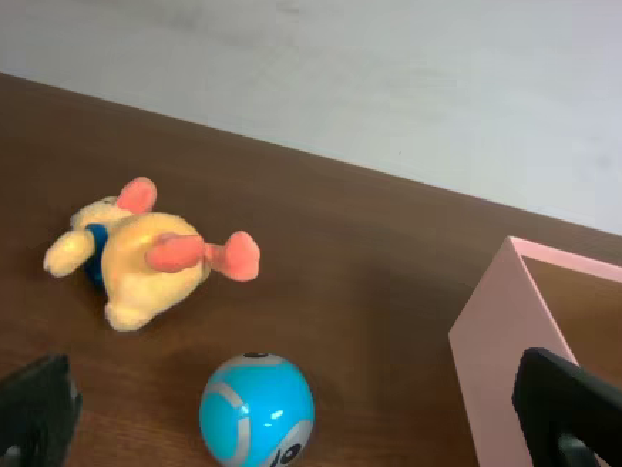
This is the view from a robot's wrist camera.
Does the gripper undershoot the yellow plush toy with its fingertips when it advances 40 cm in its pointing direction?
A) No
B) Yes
A)
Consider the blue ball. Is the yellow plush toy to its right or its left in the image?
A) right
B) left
B)
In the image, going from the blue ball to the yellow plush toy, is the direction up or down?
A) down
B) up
B)
